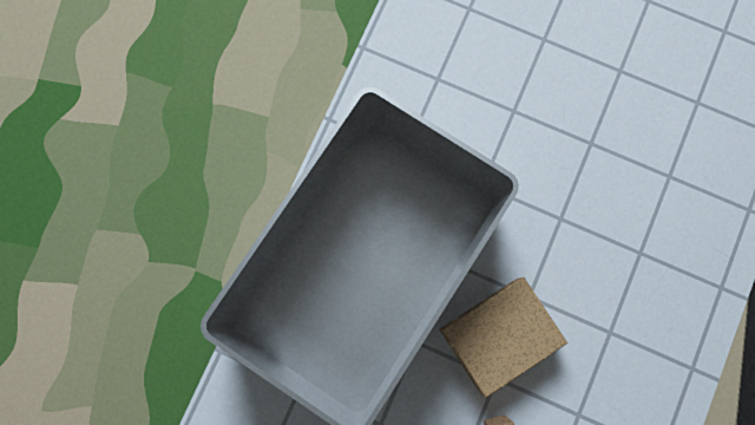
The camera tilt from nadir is 9 deg.
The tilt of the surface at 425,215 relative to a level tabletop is 0 deg.
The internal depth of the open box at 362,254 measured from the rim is 7.2 cm.
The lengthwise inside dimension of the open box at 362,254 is 17.3 cm.
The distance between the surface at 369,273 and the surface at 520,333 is 10.9 cm.
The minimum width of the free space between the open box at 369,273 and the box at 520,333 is 1.0 cm.
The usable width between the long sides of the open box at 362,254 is 10.8 cm.
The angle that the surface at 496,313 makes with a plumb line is 90 deg.
